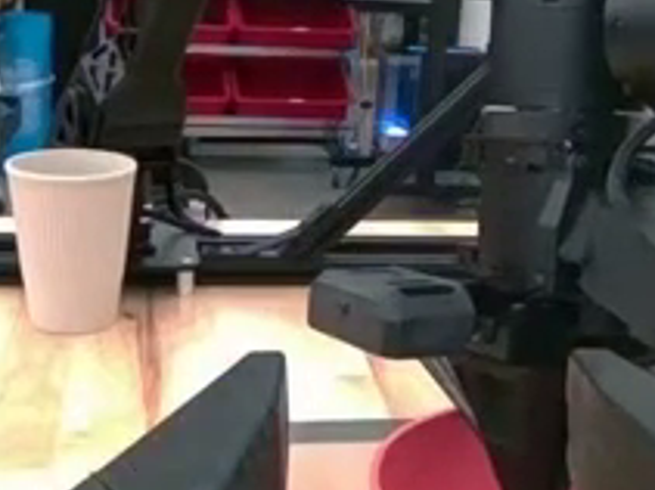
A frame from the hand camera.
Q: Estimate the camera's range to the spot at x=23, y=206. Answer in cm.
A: 63.6 cm, roughly.
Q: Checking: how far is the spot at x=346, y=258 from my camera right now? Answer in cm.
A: I'd estimate 80.8 cm.
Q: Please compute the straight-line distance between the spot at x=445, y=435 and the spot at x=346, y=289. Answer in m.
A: 0.115 m
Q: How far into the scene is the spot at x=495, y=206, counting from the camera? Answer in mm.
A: Around 355 mm.
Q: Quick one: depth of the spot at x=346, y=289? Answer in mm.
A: Maybe 327 mm.
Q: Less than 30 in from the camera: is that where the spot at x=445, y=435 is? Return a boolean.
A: True
